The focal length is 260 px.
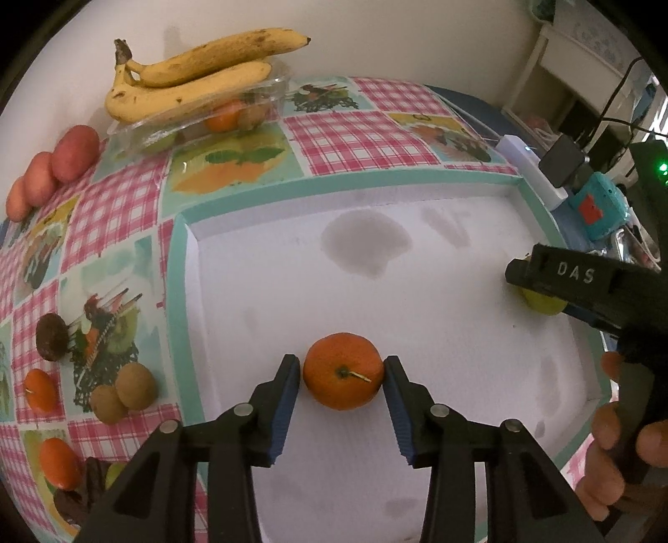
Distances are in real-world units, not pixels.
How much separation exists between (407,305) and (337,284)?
44mm

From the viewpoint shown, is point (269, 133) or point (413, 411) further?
point (269, 133)

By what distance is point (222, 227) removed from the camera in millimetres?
148

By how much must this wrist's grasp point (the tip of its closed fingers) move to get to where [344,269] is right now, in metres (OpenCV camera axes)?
(0.004, -0.050, 0.024)

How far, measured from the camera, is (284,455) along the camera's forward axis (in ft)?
0.365

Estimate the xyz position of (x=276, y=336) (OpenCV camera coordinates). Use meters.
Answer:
(-0.033, 0.023, 0.134)

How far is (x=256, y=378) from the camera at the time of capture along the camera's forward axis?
4.91 inches

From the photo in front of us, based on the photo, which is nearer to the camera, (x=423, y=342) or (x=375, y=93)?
(x=423, y=342)

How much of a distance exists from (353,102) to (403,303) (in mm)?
266

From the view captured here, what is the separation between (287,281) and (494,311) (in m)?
0.142

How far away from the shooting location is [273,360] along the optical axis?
130mm

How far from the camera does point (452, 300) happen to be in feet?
0.511

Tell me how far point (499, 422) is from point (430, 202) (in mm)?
170

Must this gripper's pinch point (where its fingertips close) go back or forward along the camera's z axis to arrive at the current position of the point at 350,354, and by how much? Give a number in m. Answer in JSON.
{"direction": "back", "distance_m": 0.024}

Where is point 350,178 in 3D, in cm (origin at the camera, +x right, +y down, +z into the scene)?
(0.8, -7.3, 15.1)

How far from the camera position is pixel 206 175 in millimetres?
173

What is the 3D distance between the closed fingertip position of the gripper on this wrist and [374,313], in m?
0.035

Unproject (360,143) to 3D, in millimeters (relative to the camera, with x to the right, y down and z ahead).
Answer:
(20, -136, 203)

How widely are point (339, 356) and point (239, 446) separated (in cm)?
5.8

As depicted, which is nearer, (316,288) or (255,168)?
(316,288)

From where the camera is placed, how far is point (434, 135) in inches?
9.24

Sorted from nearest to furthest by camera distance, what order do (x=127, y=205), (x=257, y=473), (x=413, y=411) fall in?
(x=413, y=411) < (x=257, y=473) < (x=127, y=205)

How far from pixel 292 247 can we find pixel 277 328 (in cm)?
5.2

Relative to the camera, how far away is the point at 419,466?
0.061 meters

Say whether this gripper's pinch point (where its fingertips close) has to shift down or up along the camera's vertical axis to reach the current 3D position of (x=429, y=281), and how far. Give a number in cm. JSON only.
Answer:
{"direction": "up", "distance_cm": 4.3}

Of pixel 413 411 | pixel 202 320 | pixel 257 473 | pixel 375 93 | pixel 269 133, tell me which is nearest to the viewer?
pixel 413 411

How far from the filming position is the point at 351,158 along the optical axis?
19.2cm
